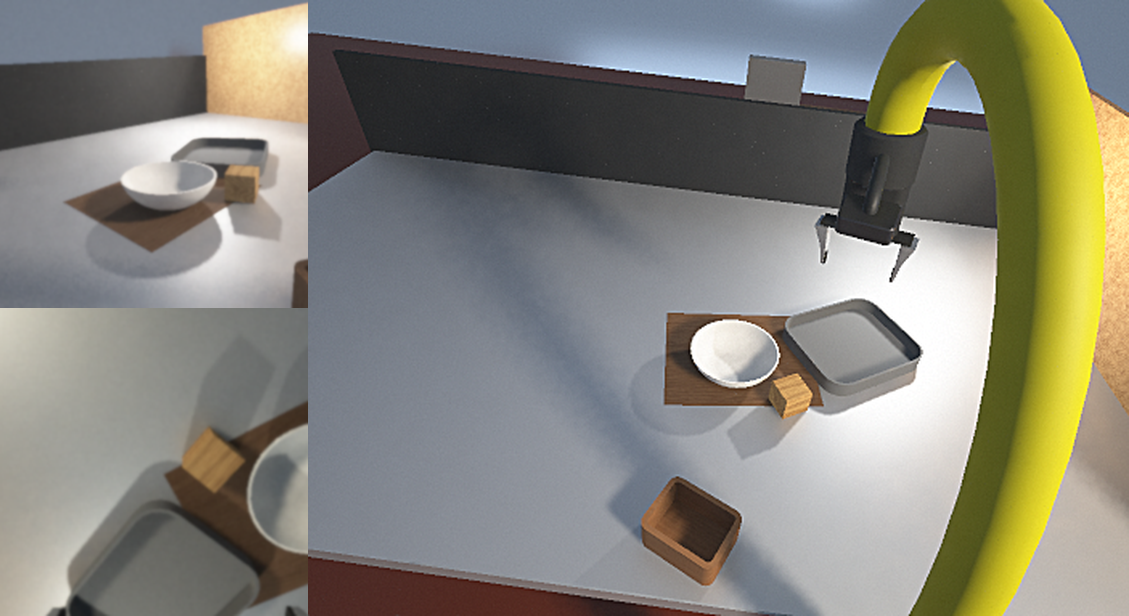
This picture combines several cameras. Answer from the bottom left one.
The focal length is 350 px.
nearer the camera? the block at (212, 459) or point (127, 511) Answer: the block at (212, 459)
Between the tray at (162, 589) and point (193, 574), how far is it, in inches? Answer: 1.9 in
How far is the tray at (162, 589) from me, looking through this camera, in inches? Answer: 18.7 in
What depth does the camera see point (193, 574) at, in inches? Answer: 18.4 in
